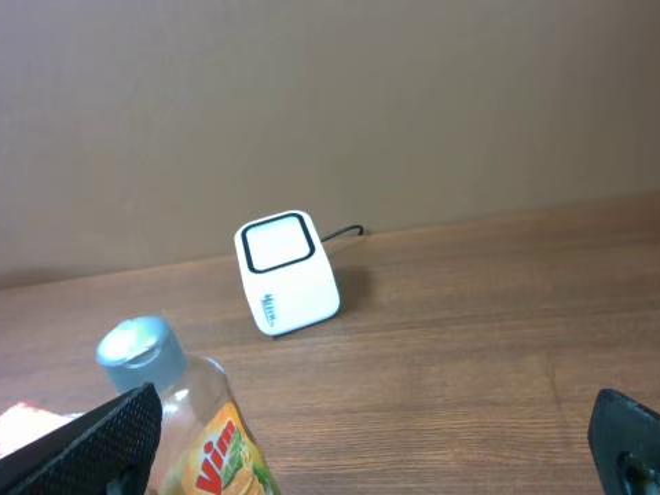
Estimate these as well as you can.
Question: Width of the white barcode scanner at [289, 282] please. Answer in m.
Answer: Approximately 0.087 m

